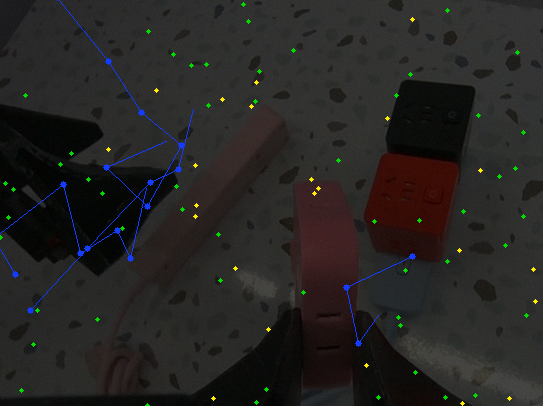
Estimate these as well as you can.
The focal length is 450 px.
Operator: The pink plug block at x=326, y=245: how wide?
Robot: I'd put it at 1.7 centimetres.
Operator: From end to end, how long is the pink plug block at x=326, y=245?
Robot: It's 6.7 centimetres long.
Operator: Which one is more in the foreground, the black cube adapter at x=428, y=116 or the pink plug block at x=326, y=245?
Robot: Closer: the pink plug block
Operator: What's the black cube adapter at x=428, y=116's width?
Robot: It measures about 6.0 centimetres.
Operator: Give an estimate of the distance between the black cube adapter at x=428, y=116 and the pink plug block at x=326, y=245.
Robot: Best guess: 25.5 centimetres.
